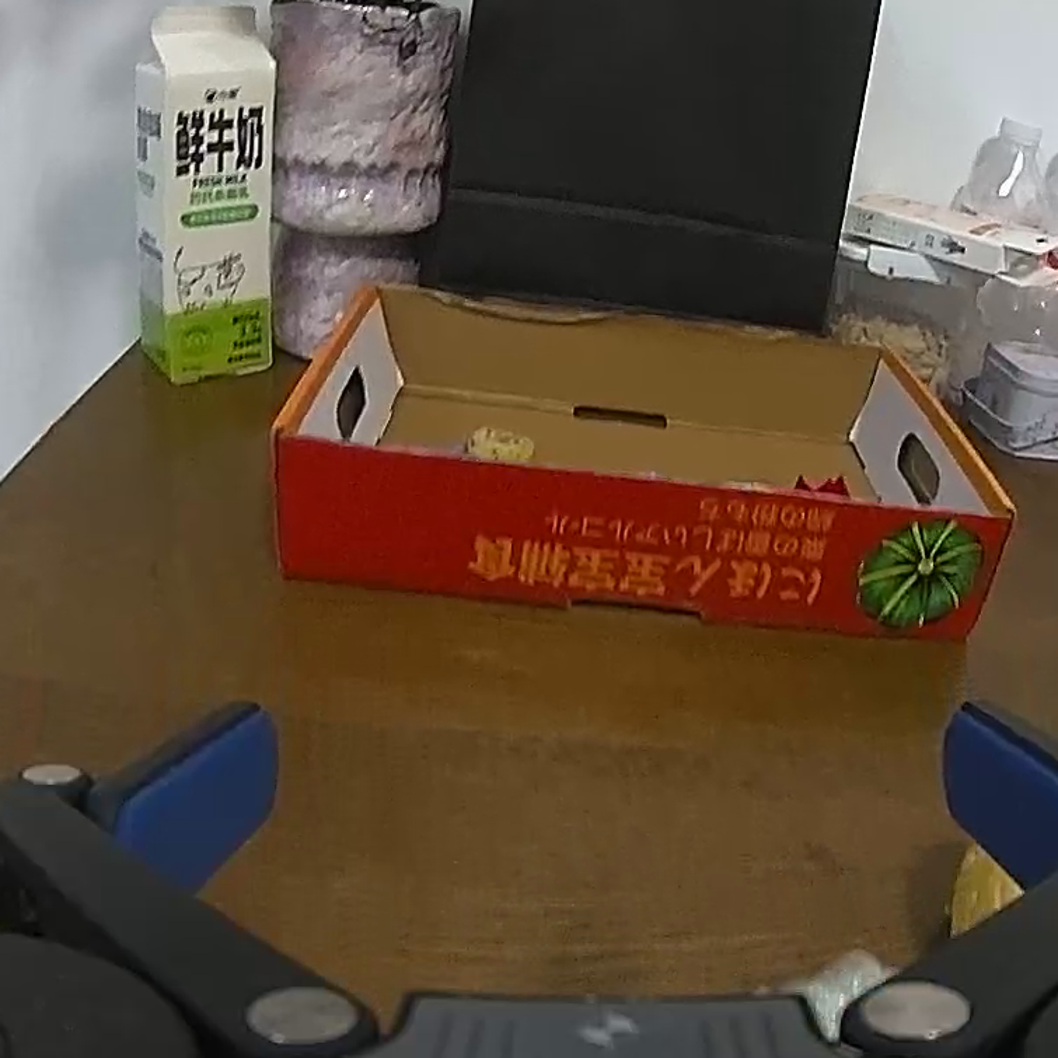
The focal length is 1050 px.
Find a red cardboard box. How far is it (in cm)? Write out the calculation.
Pixel: (632, 555)
Endpoints: (271, 426), (1014, 500)
Size in the image = sqrt((1014 - 271)**2 + (500 - 426)**2) = 747 px
Actual size ~ 33.4 cm
Depth = focal length * actual size / size in the image = 1050 * 33.4 / 747 = 46.9 cm
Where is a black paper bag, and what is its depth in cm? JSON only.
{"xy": [660, 107], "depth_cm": 62.8}
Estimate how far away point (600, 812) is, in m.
0.35
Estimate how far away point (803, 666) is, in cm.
44.5
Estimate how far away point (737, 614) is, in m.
0.47
